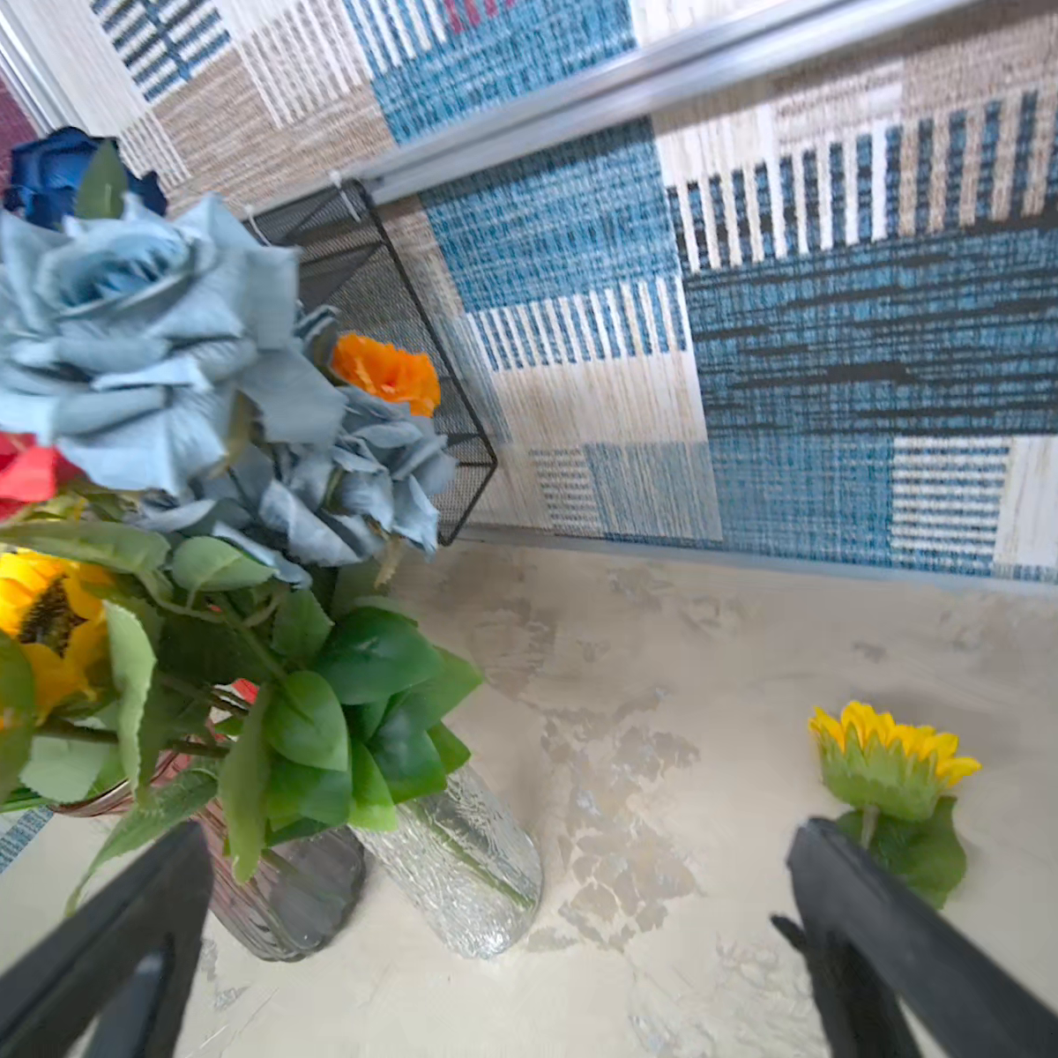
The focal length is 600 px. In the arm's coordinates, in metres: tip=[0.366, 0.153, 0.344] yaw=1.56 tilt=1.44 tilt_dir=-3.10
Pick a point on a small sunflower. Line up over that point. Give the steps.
Small sunflower: at (38, 600)
Spot straight below the gripper: below the image
Gap right in the image ~ -0.179 m
Gap up in the image ~ 0.114 m
Image right, in the arm's axes = (cos(yaw), sin(yaw)) = (cos(1.56), sin(1.56)) = (0.011, 1.000)
Image up, in the arm's axes = (-sin(yaw), cos(yaw)) = (-1.000, 0.011)
Move = gap right * image right + gap up * image up = -0.179 * (0.011, 1.000) + 0.114 * (-1.000, 0.011) = (-0.116, -0.178) m
Target = tip + move = (0.366, 0.153) + (-0.116, -0.178) = (0.250, -0.025) m
Distance to move = sqrt((-0.116)**2 + (-0.178)**2) = 0.212 m
Lined up before the move (within 0.02 m)? 0.212 >= 0.02, so no
